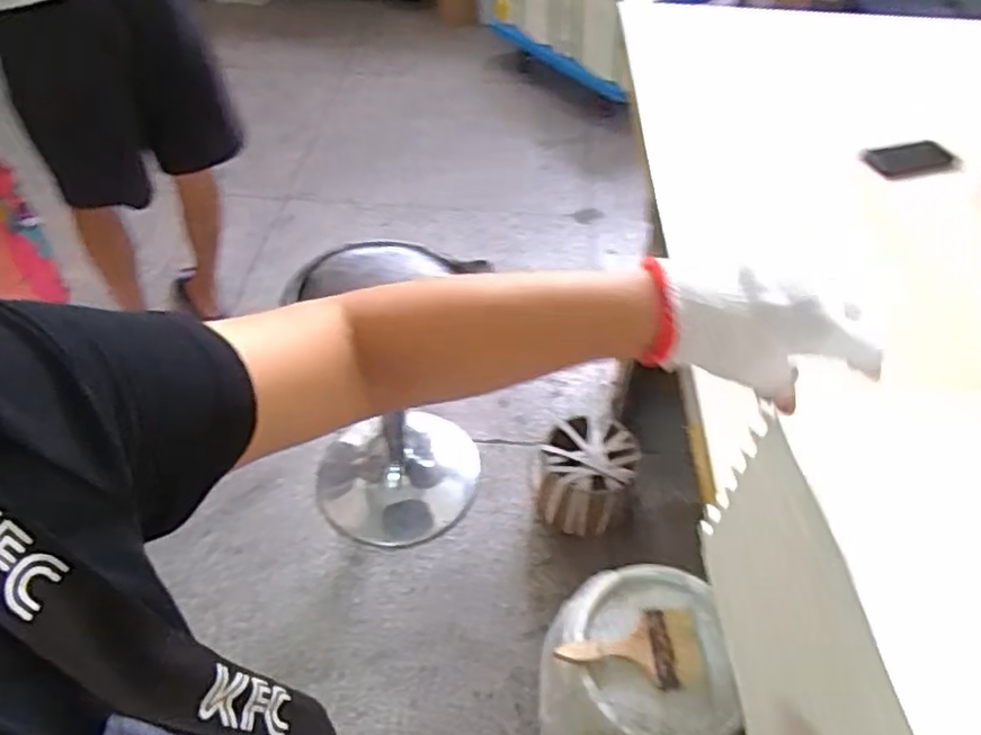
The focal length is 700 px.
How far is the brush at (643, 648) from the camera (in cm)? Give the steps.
Edge pixels: (554, 655), (697, 629)
True size across the line of sight: about 19.6 cm
Apparent size = sqrt((697 - 554)^2 + (655 - 629)^2) = 145 px
Depth = focal length * true size / apparent size = 700 * 19.6 / 145 = 94.6 cm
